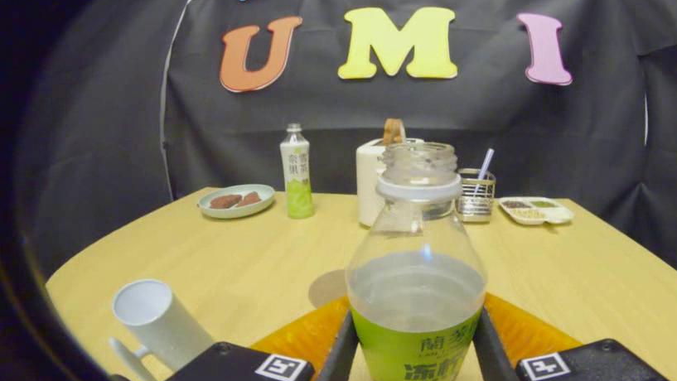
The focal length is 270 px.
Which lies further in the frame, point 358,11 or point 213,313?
point 358,11

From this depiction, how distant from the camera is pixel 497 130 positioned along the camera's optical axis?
622 millimetres

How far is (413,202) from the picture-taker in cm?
9.5

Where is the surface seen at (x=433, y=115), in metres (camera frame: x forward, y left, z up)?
(0.670, -0.250, 0.238)

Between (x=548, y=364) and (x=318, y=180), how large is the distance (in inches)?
30.36

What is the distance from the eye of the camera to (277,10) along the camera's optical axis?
28.53 inches

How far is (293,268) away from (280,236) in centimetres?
12.7

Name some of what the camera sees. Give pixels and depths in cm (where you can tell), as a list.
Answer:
- orange coaster (311, 337): 10.0 cm
- bottle (416, 275): 9.2 cm
- cup (160, 325)

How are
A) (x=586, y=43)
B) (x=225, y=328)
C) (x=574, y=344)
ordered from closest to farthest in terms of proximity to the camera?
(x=574, y=344) < (x=225, y=328) < (x=586, y=43)

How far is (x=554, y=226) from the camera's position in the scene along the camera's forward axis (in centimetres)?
39.1

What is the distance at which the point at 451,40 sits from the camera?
24.08 inches

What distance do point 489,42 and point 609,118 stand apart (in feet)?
1.565

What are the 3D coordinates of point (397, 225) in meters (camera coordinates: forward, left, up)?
(0.100, -0.022, -0.016)

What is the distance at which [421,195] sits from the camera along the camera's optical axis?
93mm

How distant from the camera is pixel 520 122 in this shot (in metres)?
0.593

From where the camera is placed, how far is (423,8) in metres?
0.611

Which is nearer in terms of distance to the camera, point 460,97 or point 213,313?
point 213,313

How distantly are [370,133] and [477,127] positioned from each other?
0.299m
